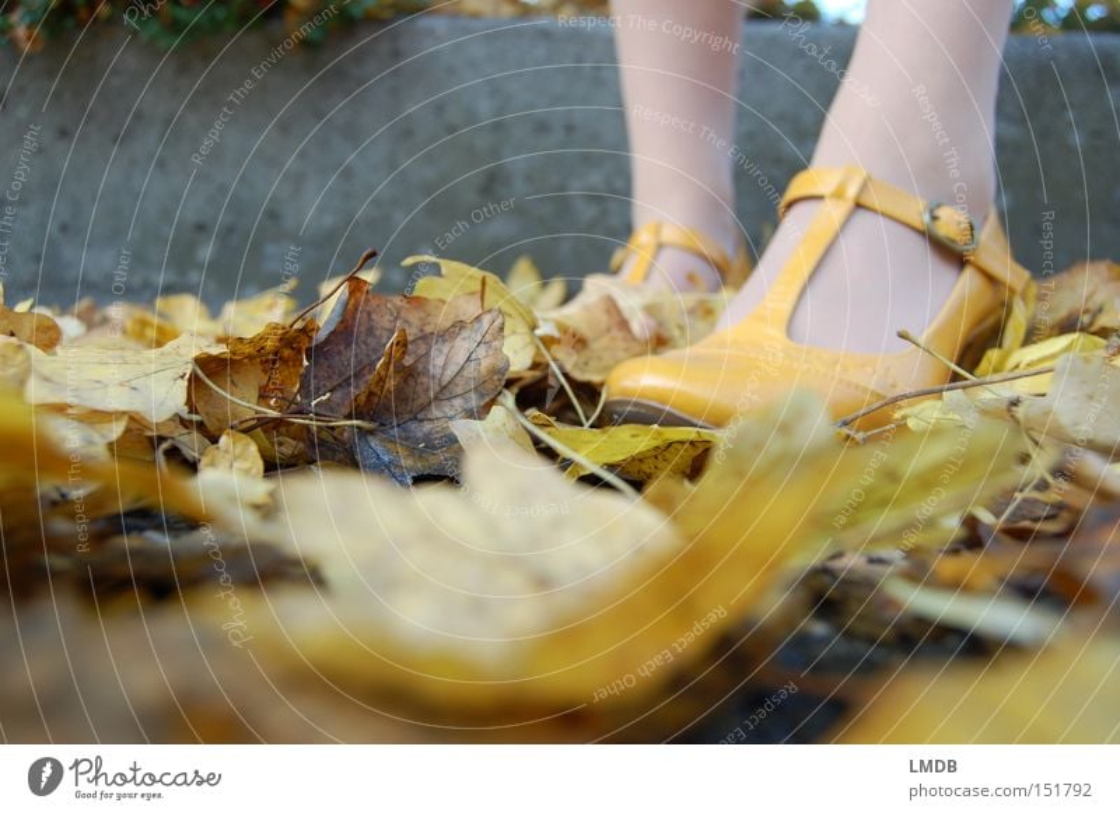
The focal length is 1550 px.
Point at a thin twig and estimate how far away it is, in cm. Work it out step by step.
Location: (942, 389)
Opposite edges: (836, 423), (1052, 367)
Size in the image = sqrt((1052 - 836)^2 + (423 - 367)^2) = 223 px
Actual size: about 8.8 cm
Distance = focal length * actual size / size in the image = 1550 * 8.8 / 223 = 61.2 cm
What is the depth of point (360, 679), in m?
0.42
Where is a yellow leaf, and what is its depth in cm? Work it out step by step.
Location: (116, 378)
Opposite edges: (27, 382), (220, 349)
Size in the image = sqrt((220 - 27)^2 + (382 - 349)^2) = 196 px
Actual size: about 7.3 cm
Distance = focal length * actual size / size in the image = 1550 * 7.3 / 196 = 57.7 cm
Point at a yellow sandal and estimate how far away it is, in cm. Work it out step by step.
Location: (816, 368)
Opposite edges: (615, 414), (1005, 238)
Size in the image = sqrt((1005 - 615)^2 + (414 - 238)^2) = 428 px
Actual size: about 21.2 cm
Distance = focal length * actual size / size in the image = 1550 * 21.2 / 428 = 76.8 cm
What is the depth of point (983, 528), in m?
0.52
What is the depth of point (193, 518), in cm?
48.5
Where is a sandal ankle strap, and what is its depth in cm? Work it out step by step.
Location: (913, 214)
Opposite edges: (801, 172), (1028, 273)
Size in the image = sqrt((1028 - 801)^2 + (273 - 172)^2) = 248 px
Actual size: about 12.9 cm
Distance = focal length * actual size / size in the image = 1550 * 12.9 / 248 = 80.6 cm
